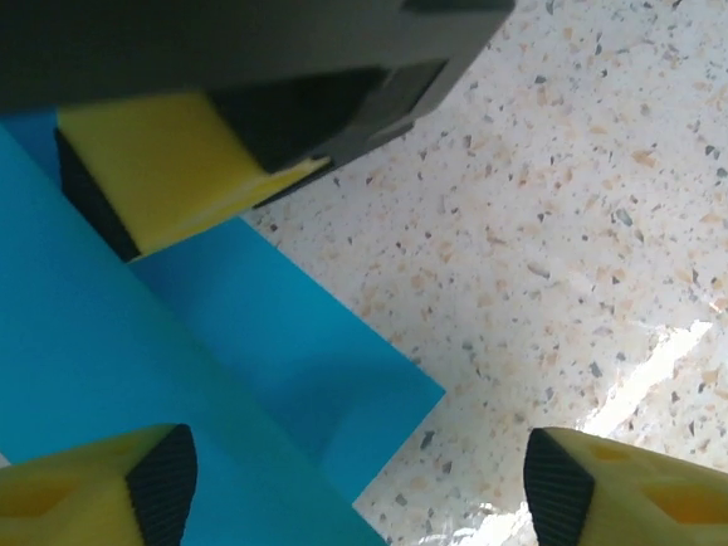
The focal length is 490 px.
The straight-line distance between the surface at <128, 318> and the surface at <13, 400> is 0.044 m.
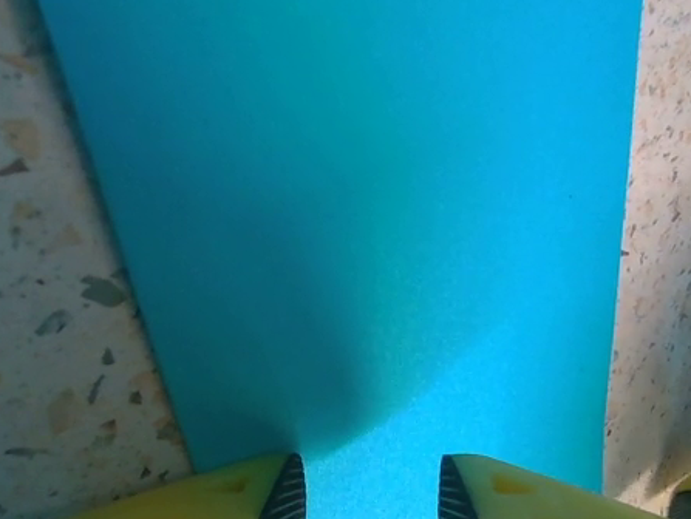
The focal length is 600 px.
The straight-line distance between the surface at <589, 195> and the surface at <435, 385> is 0.048 m.
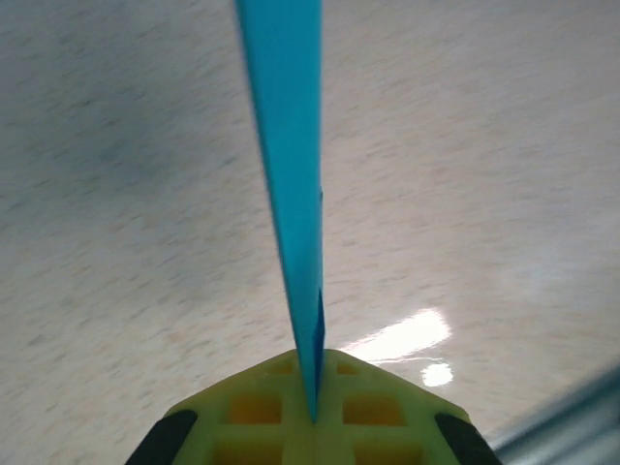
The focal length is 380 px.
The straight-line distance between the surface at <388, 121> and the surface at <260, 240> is 0.123 m.
